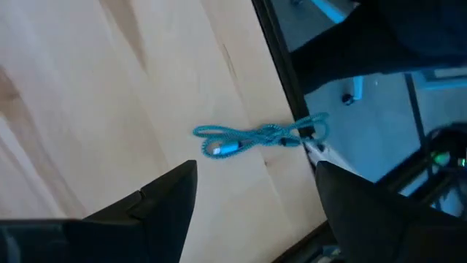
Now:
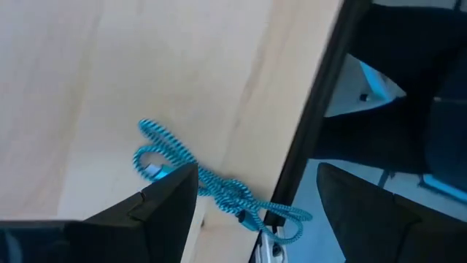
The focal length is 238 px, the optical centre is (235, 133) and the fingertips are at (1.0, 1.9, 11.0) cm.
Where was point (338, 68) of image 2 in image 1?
[273, 15]
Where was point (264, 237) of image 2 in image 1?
[308, 145]
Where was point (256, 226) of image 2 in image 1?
[297, 142]
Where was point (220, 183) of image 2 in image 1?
[257, 133]
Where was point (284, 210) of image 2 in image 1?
[307, 121]
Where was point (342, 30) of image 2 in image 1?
out of view
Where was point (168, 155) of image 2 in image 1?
[219, 138]
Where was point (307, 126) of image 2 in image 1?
[282, 62]
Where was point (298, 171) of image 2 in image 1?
[296, 91]
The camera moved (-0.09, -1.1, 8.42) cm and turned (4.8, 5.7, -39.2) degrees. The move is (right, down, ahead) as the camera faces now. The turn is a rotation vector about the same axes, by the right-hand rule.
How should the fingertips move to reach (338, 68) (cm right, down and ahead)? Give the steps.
Same point in image 1: (273, 15)
Lens distortion: small
Without the rotation = (273, 15) rotated by (-4.8, -5.7, 39.2) degrees = (306, 80)
Disparity in x = 306 − 338 = -32 px
Pixels from centre = 306 − 235 = 71 px
Depth = (focal length × move right − pixels from centre × move ahead) ÷ disparity = (238 × (-0.09) − 71 × 8.42) ÷ (-32) = (-21.42 − 597.82) ÷ (-32) = -619.24 ÷ (-32) = 19.4 cm
Right of the camera = (x − centre x) × depth ÷ focal length = (338 − 235) × 19.4 ÷ 238 = 8.4 cm
Down from the camera = (y − centre y) × depth ÷ focal length = (68 − 133) × 19.4 ÷ 238 = -5.3 cm
From the fingertips = (right, down, depth) − fingertips = (8.4, -5.3, 19.4) − (1.0, 1.9, 11.0) = (7.4, -7.2, 8.4) cm
Would the fingertips close on that exact spot? no
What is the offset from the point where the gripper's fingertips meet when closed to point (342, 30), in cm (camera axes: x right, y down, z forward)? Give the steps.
Same point in image 1: out of view, so can't triangulate
Depth ≈ 18.8 cm
Right of the camera ≈ 8.6 cm
Down from the camera ≈ -8.3 cm
From the fingertips = (right, down, depth) − fingertips = (8.6, -8.3, 18.8) − (1.0, 1.9, 11.0) = (7.6, -10.2, 7.8) cm
Would the fingertips close on that exact spot? no
